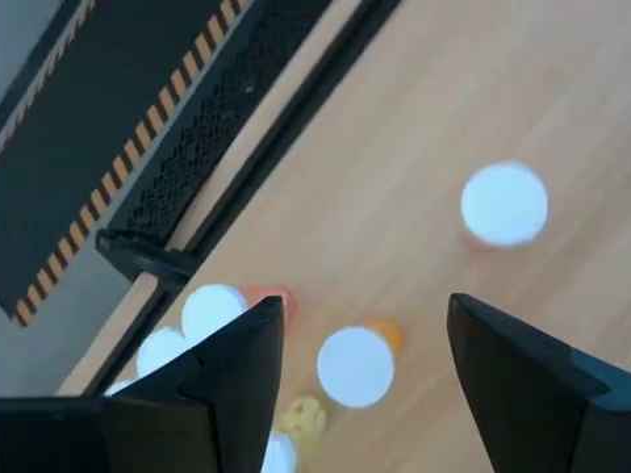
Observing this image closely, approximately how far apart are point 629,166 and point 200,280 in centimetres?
21.2

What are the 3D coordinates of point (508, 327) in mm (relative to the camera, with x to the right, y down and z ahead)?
(38, 18, 82)

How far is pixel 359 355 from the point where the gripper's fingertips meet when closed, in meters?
0.04

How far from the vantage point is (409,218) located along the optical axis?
20.4 centimetres

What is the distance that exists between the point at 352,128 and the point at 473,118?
0.191 ft

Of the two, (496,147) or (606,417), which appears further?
(496,147)

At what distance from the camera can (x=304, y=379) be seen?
214 millimetres

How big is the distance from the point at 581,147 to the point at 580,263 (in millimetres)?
51

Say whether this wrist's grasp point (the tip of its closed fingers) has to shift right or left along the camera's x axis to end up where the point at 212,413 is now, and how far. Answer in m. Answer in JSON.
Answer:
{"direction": "left", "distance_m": 0.028}

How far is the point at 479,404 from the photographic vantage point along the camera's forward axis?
3.44 inches

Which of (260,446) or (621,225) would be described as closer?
(260,446)

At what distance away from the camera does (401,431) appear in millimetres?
197

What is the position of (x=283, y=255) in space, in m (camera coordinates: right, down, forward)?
(-0.017, 0.010, 0.222)

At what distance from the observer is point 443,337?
0.20 metres

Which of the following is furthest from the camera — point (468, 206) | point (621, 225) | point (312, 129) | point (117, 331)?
point (117, 331)

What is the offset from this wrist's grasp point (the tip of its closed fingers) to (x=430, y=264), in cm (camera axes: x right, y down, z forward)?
(4.1, -0.7, 9.0)

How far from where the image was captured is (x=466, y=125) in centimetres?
19.9

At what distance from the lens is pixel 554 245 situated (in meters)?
0.18

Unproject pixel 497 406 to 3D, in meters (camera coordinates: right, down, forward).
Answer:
(0.035, 0.033, 0.080)

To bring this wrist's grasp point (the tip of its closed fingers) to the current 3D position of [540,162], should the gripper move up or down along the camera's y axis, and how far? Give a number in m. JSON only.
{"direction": "up", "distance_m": 0.054}

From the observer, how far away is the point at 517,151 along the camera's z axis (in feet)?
0.63

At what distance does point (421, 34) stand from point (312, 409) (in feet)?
0.62

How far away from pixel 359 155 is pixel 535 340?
0.15 m

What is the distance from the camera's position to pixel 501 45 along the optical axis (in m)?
0.20

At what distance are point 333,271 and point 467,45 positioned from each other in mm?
127

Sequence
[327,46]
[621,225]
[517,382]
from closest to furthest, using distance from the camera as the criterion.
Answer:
[517,382], [621,225], [327,46]

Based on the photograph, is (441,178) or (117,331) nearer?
(441,178)
